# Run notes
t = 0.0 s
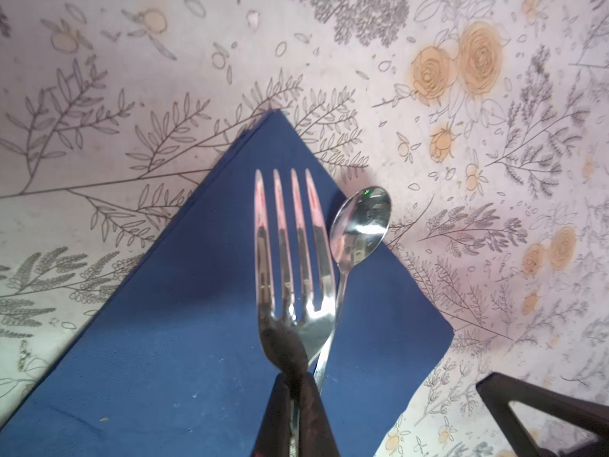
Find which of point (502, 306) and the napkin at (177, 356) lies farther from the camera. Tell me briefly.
It's point (502, 306).
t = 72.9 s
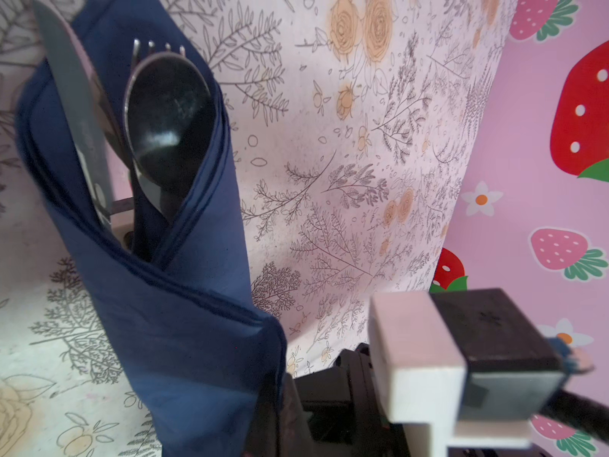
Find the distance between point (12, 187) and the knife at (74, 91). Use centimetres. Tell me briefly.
Somewhere around 3.5 centimeters.
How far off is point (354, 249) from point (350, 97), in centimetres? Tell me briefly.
roughly 12.7 centimeters
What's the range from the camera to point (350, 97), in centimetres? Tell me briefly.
19.0 centimeters or so.
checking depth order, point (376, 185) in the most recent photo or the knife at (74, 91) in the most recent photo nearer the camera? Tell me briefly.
The closer one is the knife at (74, 91) in the most recent photo.
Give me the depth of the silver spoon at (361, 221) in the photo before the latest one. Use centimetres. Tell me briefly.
The depth is 14.0 centimeters.
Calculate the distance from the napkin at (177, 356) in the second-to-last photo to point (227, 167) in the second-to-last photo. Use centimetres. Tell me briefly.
That's roughly 9.2 centimeters.
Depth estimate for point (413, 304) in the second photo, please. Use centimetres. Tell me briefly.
Point (413, 304) in the second photo sits about 9.3 centimeters away.
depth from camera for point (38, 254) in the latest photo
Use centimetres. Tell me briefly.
About 8.0 centimeters from the camera.
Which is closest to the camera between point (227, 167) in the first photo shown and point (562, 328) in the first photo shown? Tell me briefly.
Point (227, 167) in the first photo shown, it seems.
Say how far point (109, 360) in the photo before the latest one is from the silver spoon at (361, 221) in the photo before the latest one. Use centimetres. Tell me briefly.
I get 13.8 centimeters.
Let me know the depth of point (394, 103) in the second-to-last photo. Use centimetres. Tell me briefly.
Point (394, 103) in the second-to-last photo sits about 15.3 centimeters away.
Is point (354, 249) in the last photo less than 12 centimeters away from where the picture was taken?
no
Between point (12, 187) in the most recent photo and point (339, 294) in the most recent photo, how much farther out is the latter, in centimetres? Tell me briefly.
Something like 18.6 centimeters.
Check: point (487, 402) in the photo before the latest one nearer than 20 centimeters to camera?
yes
